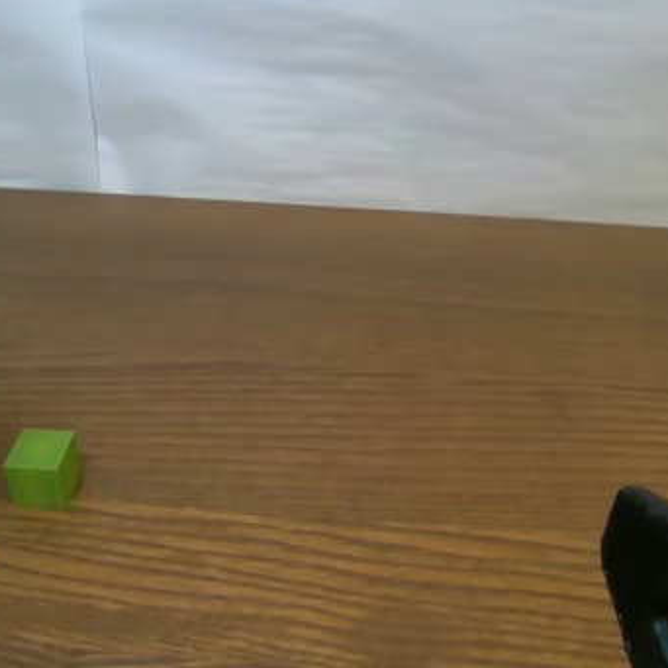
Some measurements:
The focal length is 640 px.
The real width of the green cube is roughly 3.6 cm.
